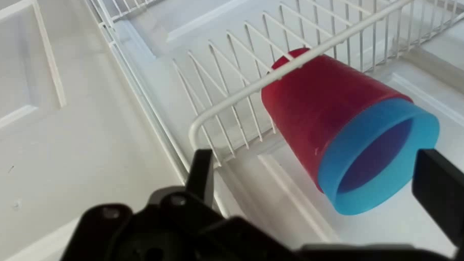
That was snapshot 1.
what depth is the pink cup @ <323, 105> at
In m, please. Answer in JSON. {"answer_m": 0.208}
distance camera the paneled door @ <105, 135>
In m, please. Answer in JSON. {"answer_m": 0.373}
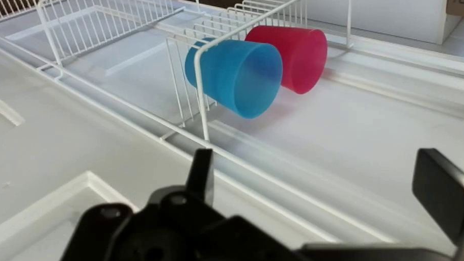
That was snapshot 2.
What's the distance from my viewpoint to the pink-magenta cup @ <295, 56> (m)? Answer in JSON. {"answer_m": 0.394}
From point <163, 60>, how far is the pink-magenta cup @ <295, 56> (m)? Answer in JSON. {"answer_m": 0.281}
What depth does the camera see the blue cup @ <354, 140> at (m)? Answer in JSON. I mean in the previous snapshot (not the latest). {"answer_m": 0.189}
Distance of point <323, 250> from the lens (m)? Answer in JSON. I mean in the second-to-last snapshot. {"answer_m": 0.095}
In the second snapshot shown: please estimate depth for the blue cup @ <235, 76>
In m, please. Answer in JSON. {"answer_m": 0.363}
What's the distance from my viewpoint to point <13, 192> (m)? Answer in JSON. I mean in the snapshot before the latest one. {"answer_m": 0.357}
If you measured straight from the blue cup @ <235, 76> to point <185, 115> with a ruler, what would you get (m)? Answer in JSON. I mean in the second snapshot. {"answer_m": 0.128}
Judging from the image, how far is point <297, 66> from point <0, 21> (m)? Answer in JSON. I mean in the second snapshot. {"answer_m": 0.798}
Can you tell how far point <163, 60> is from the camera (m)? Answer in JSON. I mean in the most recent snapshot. {"answer_m": 0.608}
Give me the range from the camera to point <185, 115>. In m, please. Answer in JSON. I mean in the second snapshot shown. {"answer_m": 0.470}
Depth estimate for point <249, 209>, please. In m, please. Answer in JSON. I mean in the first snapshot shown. {"answer_m": 0.278}
